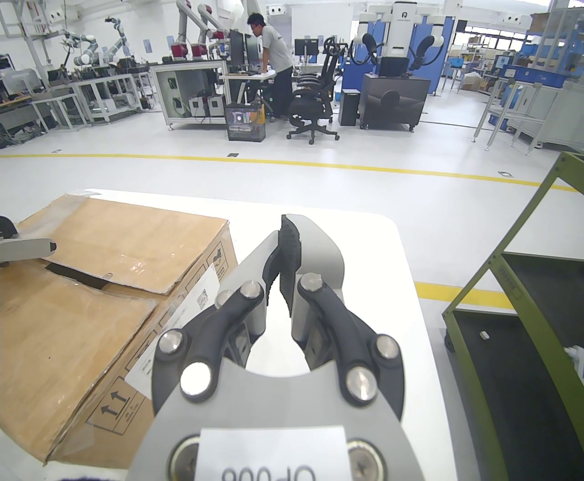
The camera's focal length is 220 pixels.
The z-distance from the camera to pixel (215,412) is 0.05 metres.
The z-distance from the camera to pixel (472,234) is 1.40 metres.
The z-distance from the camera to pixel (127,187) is 2.02 metres.
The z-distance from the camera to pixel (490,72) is 4.47 metres.
